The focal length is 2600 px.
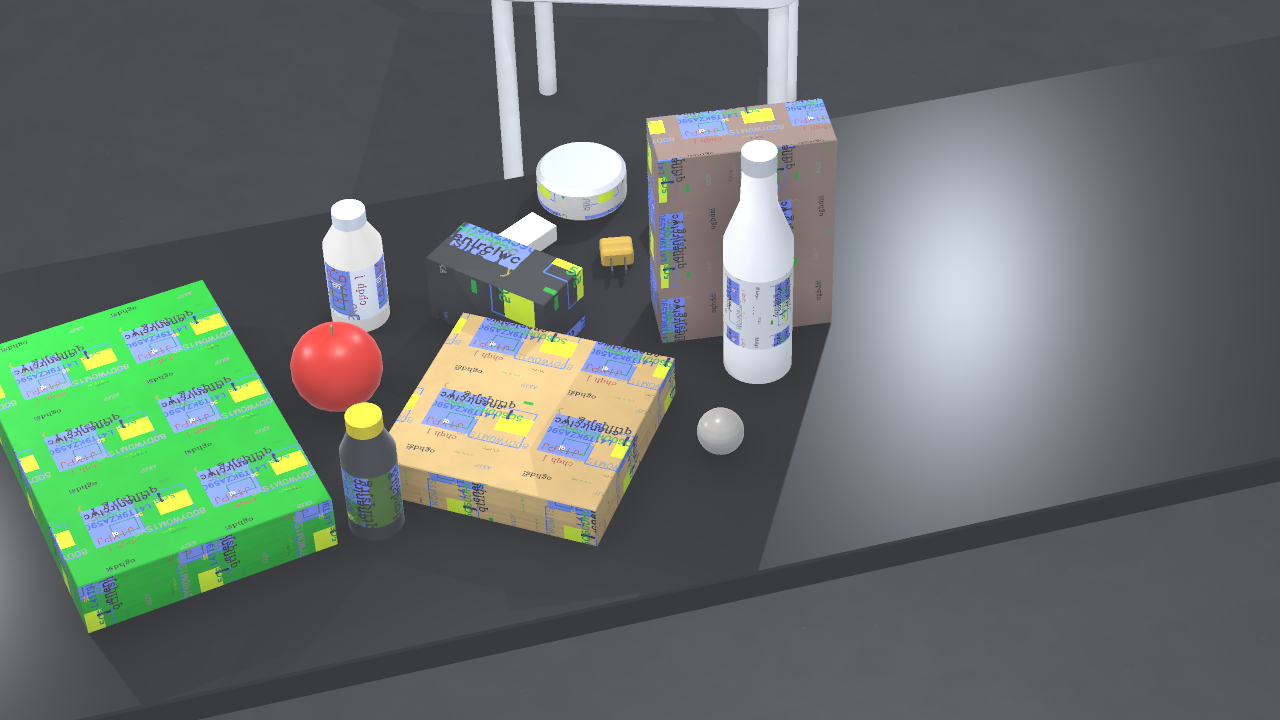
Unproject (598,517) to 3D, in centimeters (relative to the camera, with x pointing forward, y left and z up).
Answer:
(210.6, 3.4, -12.8)

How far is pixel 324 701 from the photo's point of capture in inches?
124.99

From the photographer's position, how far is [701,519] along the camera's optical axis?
214.2cm

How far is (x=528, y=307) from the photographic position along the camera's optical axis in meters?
2.259

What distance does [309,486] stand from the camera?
2.106 m

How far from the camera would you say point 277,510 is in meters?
2.086

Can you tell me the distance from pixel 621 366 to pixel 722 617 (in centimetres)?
109.3

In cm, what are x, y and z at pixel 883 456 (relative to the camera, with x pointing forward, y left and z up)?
(219.4, -20.6, -8.2)

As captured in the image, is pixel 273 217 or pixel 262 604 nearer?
pixel 262 604

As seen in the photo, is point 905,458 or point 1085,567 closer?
point 905,458

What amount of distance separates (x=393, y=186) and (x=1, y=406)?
1.791 metres

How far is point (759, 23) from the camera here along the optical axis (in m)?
4.251

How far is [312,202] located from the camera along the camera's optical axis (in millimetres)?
3921

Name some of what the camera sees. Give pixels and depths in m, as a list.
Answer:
- box (530,427): 2.169 m

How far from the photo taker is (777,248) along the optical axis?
2.175 m

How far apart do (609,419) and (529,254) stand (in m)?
0.202

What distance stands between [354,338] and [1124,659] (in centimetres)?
134.6
